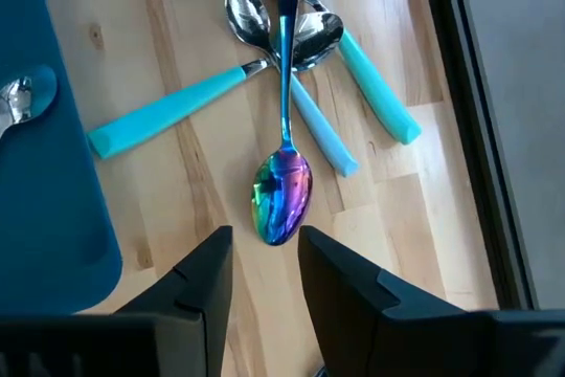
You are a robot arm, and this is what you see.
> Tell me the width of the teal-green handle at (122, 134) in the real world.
1.6 cm wide.
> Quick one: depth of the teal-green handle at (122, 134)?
The depth is 21.3 cm.
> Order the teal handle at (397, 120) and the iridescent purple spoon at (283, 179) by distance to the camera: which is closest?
The iridescent purple spoon is nearer.
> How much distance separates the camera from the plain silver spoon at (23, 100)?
It's about 20.2 cm away.
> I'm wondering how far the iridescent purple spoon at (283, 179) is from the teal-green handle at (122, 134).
About 10.5 cm.
